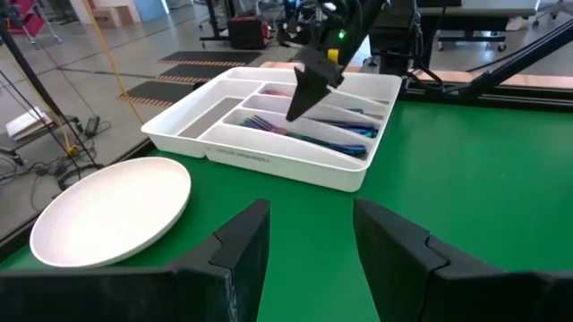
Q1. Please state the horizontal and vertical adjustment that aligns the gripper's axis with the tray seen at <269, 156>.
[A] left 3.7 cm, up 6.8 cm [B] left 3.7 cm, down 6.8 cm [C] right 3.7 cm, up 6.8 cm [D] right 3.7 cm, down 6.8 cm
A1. B

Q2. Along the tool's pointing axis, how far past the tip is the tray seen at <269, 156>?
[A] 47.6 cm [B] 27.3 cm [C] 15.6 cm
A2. B

